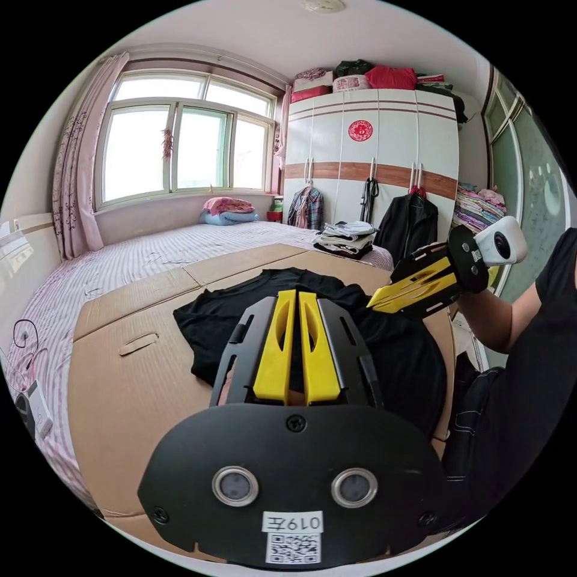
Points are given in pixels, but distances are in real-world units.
The direct distance between the spot at <335, 172> and the spot at <326, 166> works out to 0.7 feet.
Looking through the camera, the spot at <164, 320> is about 1.4 feet away.
In camera coordinates, the spot at <310, 190> has a depth of 7.8 feet.
